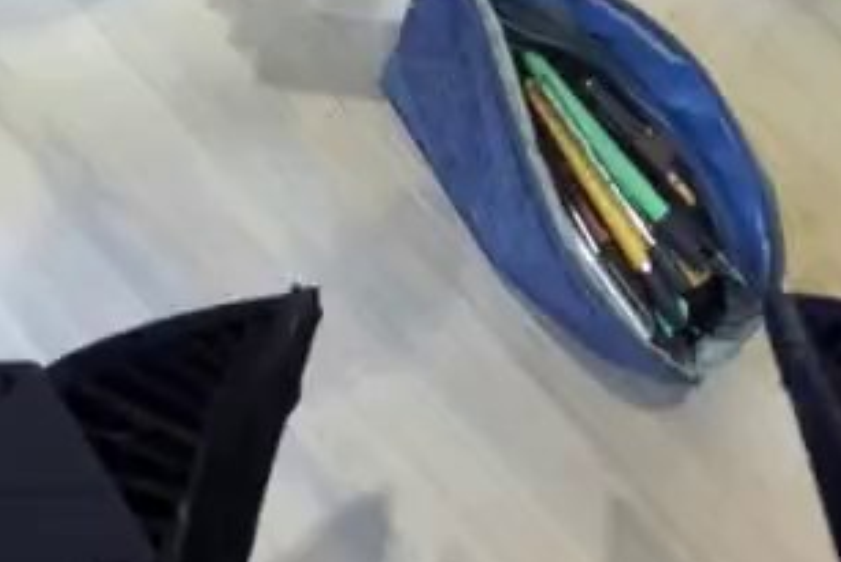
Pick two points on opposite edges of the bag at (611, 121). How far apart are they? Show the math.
Real size ≈ 13.8 cm
Edge pixels: (482, 251), (684, 50)
Size in the image = √((684 − 482)² + (251 − 50)²) = 285 px
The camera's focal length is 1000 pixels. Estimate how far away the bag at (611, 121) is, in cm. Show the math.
Distance from the camera = focal length × real size ÷ size in the image = 1000 × 13.8 ÷ 285 = 48.4 cm
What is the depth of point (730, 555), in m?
0.49
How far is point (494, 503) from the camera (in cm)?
47.6
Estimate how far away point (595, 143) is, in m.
0.50
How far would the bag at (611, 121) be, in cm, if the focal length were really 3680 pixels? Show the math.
Distance from the camera = focal length × real size ÷ size in the image = 3680 × 13.8 ÷ 285 = 178.2 cm
